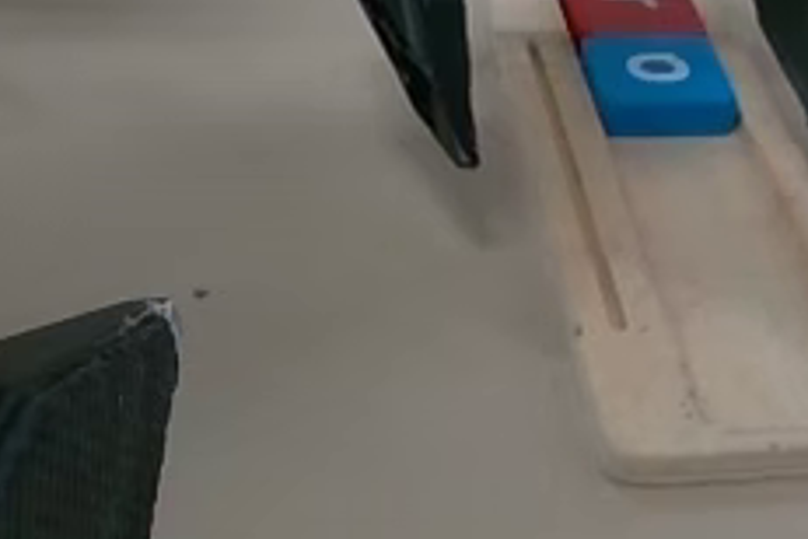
[INFO] camera-to-long pale wooden tray distance: 24.1 cm
[INFO] the blue block real width: 3.1 cm
[INFO] the blue block range from camera: 29.9 cm
[INFO] range the blue block at pixel <659, 85> to the long pale wooden tray at pixel <743, 355>: 7.9 cm
